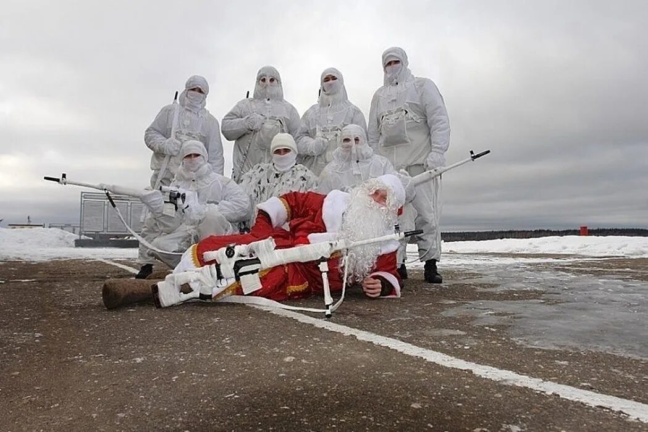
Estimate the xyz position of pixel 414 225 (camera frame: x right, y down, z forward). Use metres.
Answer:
(0.98, 0.10, 5.79)

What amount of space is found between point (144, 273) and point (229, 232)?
46.4 inches

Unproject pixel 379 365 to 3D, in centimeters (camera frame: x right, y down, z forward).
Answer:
(23, 61, 219)

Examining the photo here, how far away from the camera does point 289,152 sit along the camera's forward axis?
5711 millimetres

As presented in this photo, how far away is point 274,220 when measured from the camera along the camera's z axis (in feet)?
14.1

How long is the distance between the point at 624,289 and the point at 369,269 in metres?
2.57

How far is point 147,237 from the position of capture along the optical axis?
6.03 meters

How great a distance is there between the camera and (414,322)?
3182 mm

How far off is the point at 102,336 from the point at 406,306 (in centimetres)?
202

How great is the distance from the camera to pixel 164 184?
6648 mm

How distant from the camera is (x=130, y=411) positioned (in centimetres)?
170

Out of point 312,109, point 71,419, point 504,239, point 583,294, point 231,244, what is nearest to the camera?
point 71,419

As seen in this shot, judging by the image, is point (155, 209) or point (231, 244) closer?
point (231, 244)

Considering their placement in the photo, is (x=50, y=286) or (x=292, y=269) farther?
(x=50, y=286)

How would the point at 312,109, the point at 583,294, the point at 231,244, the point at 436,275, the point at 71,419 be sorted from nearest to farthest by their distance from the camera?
1. the point at 71,419
2. the point at 231,244
3. the point at 583,294
4. the point at 436,275
5. the point at 312,109

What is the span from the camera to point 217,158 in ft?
23.0

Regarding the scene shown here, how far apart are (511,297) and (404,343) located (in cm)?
215

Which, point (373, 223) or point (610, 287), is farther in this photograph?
point (610, 287)

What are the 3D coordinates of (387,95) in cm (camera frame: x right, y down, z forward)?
(72, -137, 607)

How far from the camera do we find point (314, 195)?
4480mm

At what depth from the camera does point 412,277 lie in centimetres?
625

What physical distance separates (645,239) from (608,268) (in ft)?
27.7

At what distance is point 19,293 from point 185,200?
1637 millimetres
